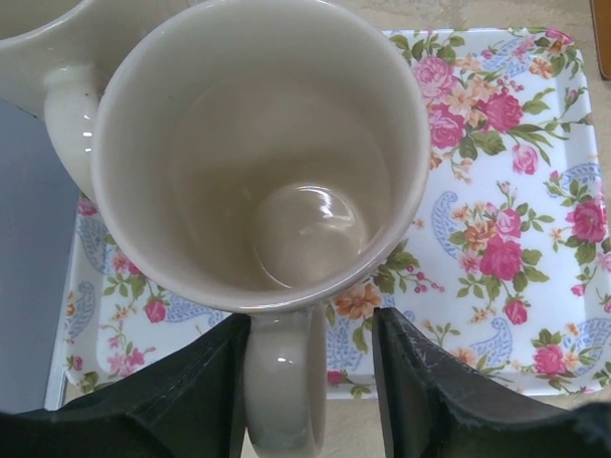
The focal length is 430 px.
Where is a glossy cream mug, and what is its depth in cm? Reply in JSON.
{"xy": [258, 151], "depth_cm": 15.6}
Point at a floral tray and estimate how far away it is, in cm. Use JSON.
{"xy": [530, 201], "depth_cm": 25.1}
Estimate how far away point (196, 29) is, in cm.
11.1
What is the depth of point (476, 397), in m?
0.074
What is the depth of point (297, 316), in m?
0.116
